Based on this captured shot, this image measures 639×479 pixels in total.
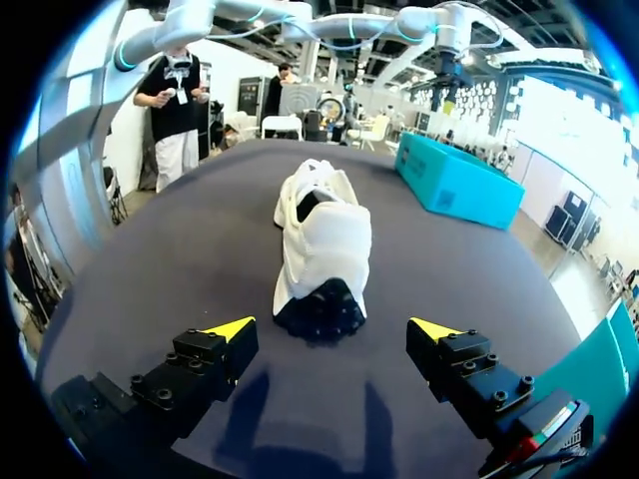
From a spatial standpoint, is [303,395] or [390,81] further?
[390,81]

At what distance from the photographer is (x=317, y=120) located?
90.45 inches

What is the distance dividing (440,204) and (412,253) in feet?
0.672

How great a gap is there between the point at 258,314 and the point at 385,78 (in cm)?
709.2

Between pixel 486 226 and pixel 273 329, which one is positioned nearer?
pixel 273 329

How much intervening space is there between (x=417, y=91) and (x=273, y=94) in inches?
187.04

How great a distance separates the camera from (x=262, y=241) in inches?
11.13

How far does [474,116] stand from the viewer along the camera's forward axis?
4471mm

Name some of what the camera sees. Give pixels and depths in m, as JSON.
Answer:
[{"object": "shoe", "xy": [319, 230], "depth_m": 0.132}]

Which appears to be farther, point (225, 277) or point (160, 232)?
point (160, 232)

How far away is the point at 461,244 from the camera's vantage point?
0.355 m

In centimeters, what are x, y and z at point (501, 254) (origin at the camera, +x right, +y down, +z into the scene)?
(37.0, 2.1, 35.4)

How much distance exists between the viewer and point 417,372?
0.528 ft

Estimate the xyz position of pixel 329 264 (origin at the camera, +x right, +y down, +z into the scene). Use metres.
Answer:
(-0.002, 0.013, 0.137)

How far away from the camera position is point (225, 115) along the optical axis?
10.907 ft

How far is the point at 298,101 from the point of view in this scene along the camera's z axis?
8.471 ft

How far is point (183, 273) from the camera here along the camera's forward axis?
0.690ft

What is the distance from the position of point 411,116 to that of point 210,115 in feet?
17.821
